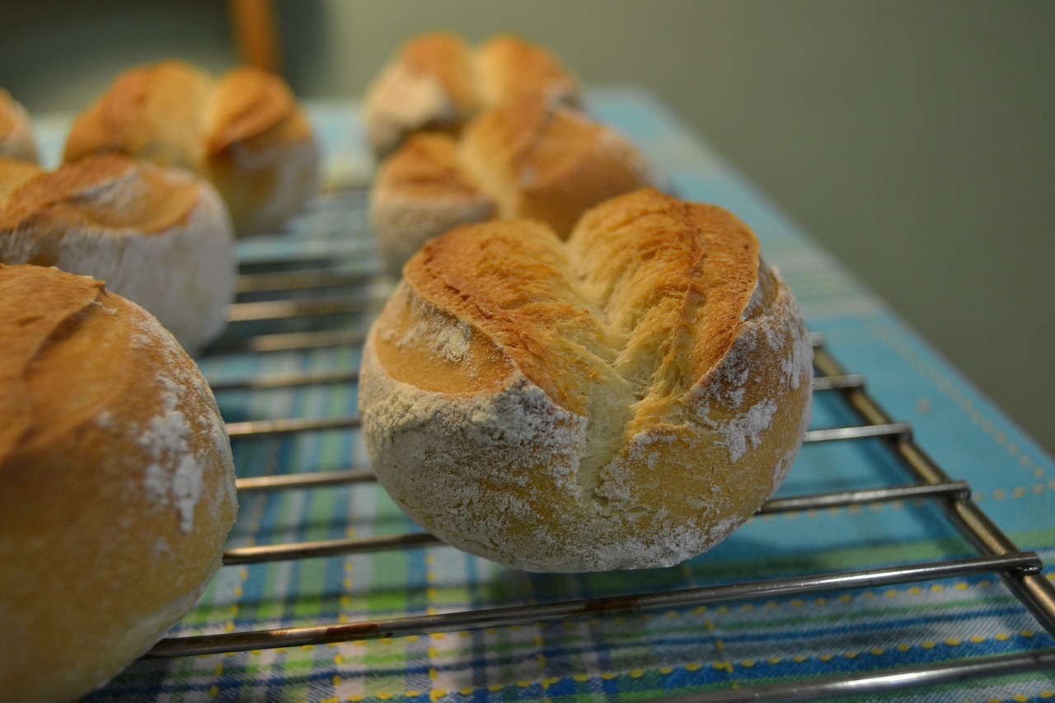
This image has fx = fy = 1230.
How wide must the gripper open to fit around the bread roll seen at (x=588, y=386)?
Something like 9.5cm.

